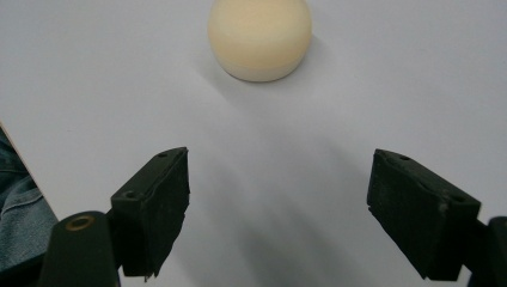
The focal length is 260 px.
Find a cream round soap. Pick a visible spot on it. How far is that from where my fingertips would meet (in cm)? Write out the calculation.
Where the fingertips would meet: at (273, 158), depth ≈ 11.2 cm
Cream round soap: at (260, 29), depth ≈ 14.7 cm
Ahead = object depth - fingertip depth = 14.7 - 11.2 = 3.5 cm
Right of the fingertips ≈ -0.5 cm
Down from the fingertips ≈ -7.1 cm
Distance = √(ahead² + right² + down²) = √(3.5² + (-0.5)² + (-7.1)²) = 7.9 cm
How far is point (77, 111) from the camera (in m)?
0.17
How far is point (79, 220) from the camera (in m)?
0.06
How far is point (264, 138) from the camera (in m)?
0.16
